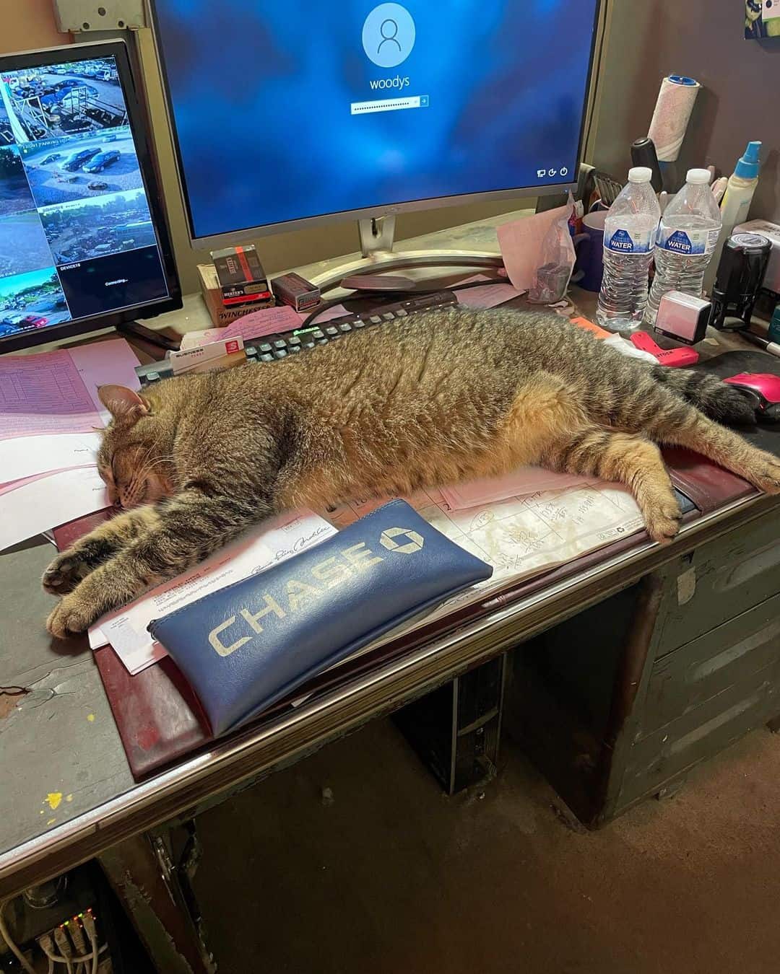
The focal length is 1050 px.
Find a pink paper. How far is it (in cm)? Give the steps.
Position in the image: (509, 486)
Edge pixels: (445, 498), (593, 478)
Size in the image = sqrt((593 - 445)^2 + (498 - 478)^2) = 149 px
True size: about 14.6 cm
Distance from the camera = focal length * true size / size in the image = 1050 * 14.6 / 149 = 102.9 cm
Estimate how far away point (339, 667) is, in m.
0.846
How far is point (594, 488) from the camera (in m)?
1.015
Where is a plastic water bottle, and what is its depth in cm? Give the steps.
Position in the image: (629, 253)
Edge pixels: (617, 331), (640, 166)
Size in the image = sqrt((640 - 617)^2 + (331 - 166)^2) = 167 px
True size: about 19.6 cm
Distance from the camera = focal length * true size / size in the image = 1050 * 19.6 / 167 = 123.2 cm
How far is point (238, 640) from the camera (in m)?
0.818
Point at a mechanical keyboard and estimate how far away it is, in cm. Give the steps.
Position in the image: (317, 334)
Edge pixels: (139, 378), (454, 296)
Size in the image = sqrt((454 - 139)^2 + (378 - 296)^2) = 325 px
True size: about 37.4 cm
Distance from the camera = focal length * true size / size in the image = 1050 * 37.4 / 325 = 120.8 cm
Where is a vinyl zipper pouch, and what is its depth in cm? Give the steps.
Position in the image: (312, 612)
Edge pixels: (183, 673), (453, 542)
Size in the image = sqrt((453 - 183)^2 + (673 - 542)^2) = 300 px
True size: about 23.9 cm
Distance from the camera = focal length * true size / size in the image = 1050 * 23.9 / 300 = 83.7 cm
